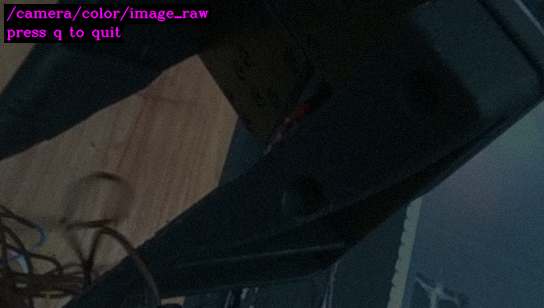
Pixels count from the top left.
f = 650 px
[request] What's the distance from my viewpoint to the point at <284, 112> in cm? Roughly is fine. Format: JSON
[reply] {"result_cm": 18}
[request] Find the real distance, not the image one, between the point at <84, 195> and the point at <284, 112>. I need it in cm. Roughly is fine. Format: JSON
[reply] {"result_cm": 24}
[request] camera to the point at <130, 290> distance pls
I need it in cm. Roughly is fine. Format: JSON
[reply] {"result_cm": 14}
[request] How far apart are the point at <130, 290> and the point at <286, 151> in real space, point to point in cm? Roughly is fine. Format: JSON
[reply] {"result_cm": 5}
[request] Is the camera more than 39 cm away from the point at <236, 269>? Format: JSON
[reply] {"result": false}
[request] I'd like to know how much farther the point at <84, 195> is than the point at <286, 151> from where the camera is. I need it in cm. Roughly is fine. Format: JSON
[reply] {"result_cm": 25}
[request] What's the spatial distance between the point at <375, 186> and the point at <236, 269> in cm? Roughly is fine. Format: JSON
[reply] {"result_cm": 7}
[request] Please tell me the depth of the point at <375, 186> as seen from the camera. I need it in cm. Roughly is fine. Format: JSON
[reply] {"result_cm": 12}
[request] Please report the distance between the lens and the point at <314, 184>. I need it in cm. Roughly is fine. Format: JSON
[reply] {"result_cm": 13}
